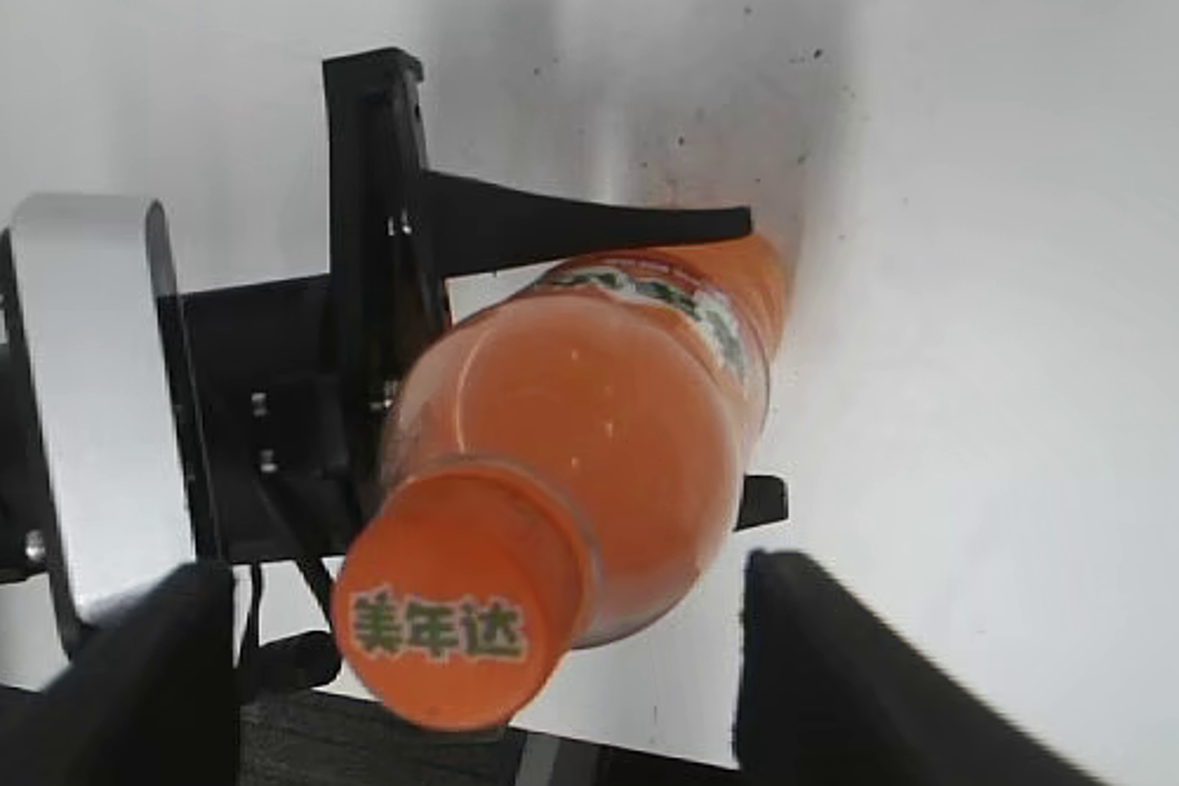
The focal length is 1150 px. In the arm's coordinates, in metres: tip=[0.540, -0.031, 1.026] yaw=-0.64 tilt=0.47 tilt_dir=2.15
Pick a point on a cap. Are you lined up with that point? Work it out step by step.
Cap: at (462, 594)
Where the gripper would land: (587, 541)
Offset right in the picture ≈ -0.010 m
Offset up in the picture ≈ -0.001 m
Picture right, in the arm's axes = (cos(yaw), sin(yaw)) = (cos(-0.64), sin(-0.64)) = (0.802, -0.597)
Picture up, in the arm's axes = (-sin(yaw), cos(yaw)) = (0.597, 0.802)
Move = offset right · picture right + offset up · picture up = -0.010 · (0.802, -0.597) + (-0.001) · (0.597, 0.802) = (-0.009, 0.005) m
Target = tip + move = (0.540, -0.031) + (-0.009, 0.005) = (0.531, -0.026) m
Distance to move = √((-0.009)² + 0.005²) = 0.010 m
Lined up (within 0.02 m)? 0.010 < 0.02, so yes
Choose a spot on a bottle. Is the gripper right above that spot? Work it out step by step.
Bottle: at (568, 443)
Where the gripper would land: (587, 541)
Offset right in the picture ≈ -0.009 m
Offset up in the picture ≈ 0.007 m
Picture right, in the arm's axes = (cos(yaw), sin(yaw)) = (cos(-0.64), sin(-0.64)) = (0.802, -0.597)
Picture up, in the arm's axes = (-sin(yaw), cos(yaw)) = (0.597, 0.802)
Move = offset right · picture right + offset up · picture up = -0.009 · (0.802, -0.597) + 0.007 · (0.597, 0.802) = (-0.003, 0.011) m
Target = tip + move = (0.540, -0.031) + (-0.003, 0.011) = (0.537, -0.020) m
Distance to move = √((-0.003)² + 0.011²) = 0.011 m
Lined up (within 0.02 m)? 0.011 < 0.02, so yes
